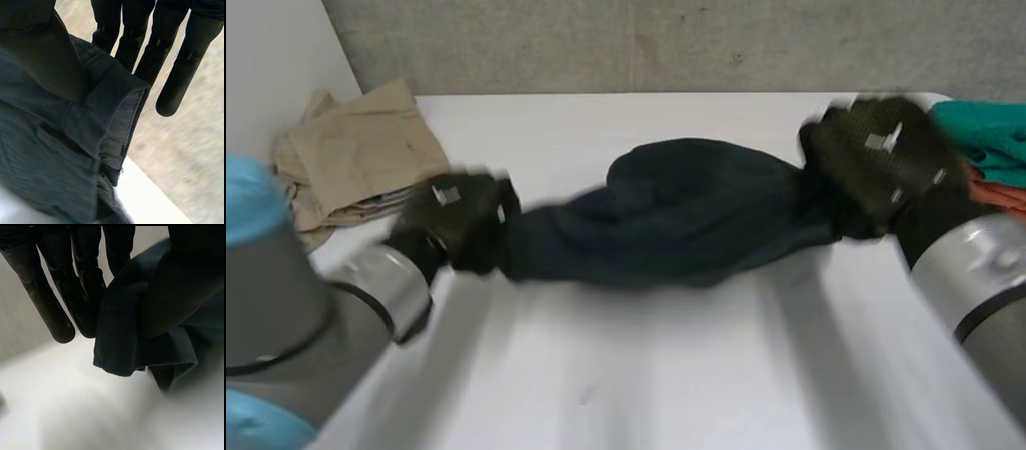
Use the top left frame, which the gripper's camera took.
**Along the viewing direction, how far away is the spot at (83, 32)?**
It's about 814 mm away.

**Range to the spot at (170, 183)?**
Its depth is about 671 mm.

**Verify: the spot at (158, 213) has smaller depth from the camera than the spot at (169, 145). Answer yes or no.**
yes

